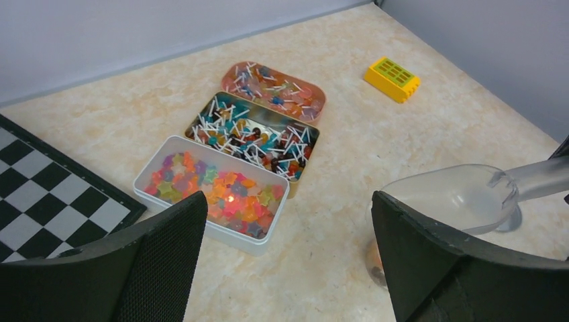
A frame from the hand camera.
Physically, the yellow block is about 102mm in length.
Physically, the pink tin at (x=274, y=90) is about 185mm in length.
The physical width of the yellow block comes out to 69mm.
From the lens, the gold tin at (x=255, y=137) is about 494mm away.
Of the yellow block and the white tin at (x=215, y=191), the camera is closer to the white tin.
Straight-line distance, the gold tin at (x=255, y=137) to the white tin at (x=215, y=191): 120mm.
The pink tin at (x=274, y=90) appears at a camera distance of 531mm.
